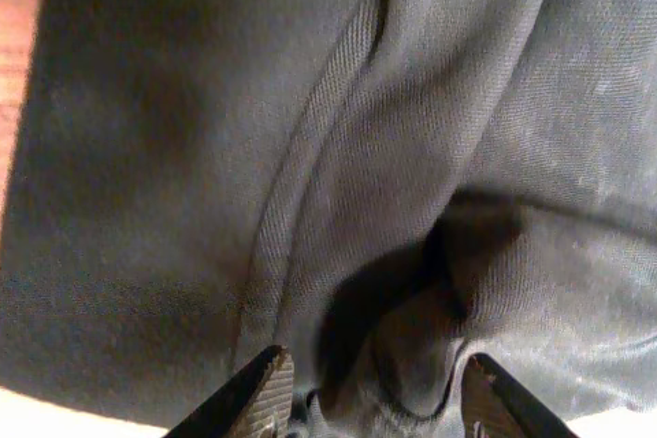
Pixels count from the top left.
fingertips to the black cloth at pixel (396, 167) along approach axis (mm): 35
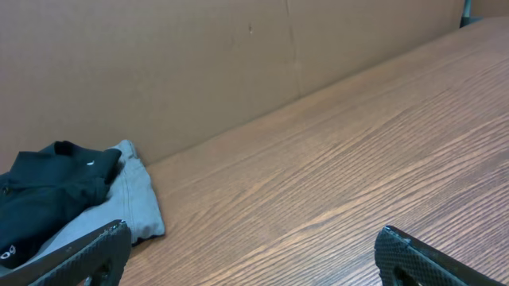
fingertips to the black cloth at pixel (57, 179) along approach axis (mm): 247
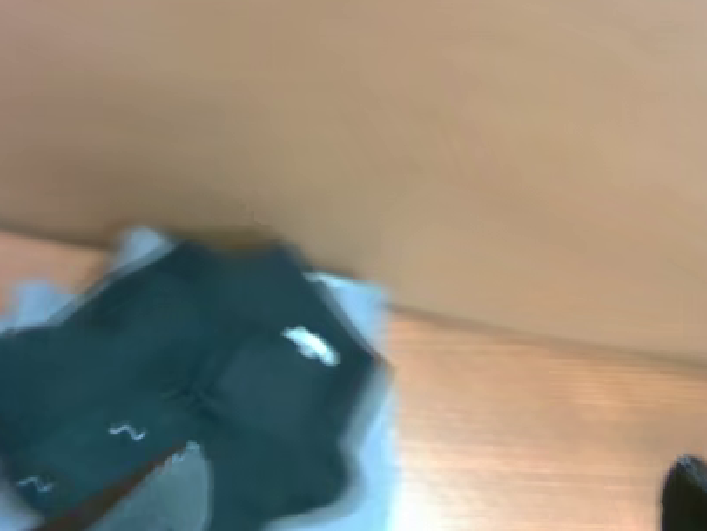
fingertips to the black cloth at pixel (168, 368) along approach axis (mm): 187
